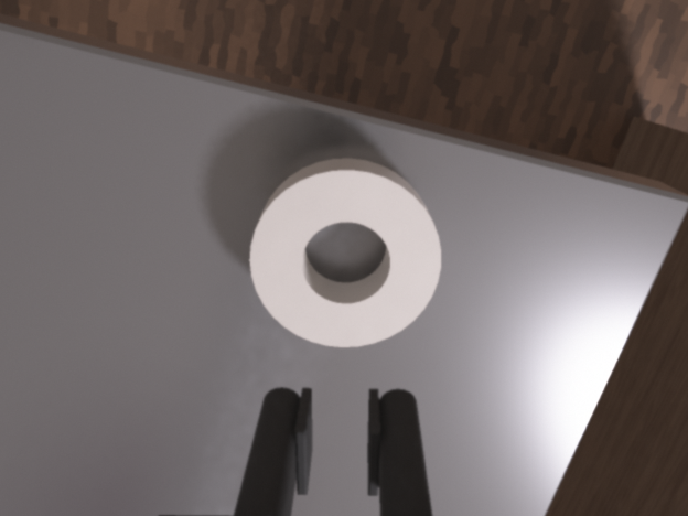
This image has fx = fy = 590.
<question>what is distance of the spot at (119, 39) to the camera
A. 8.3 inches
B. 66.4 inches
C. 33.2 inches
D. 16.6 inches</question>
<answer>C</answer>
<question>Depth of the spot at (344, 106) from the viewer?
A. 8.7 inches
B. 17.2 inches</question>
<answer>A</answer>
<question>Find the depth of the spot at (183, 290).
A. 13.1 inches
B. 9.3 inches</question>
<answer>B</answer>
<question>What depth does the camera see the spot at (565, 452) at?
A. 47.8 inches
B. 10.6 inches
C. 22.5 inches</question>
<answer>B</answer>
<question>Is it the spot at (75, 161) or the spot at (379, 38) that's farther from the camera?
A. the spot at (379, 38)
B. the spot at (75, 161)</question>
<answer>A</answer>
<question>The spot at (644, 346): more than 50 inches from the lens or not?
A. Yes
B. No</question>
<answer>B</answer>
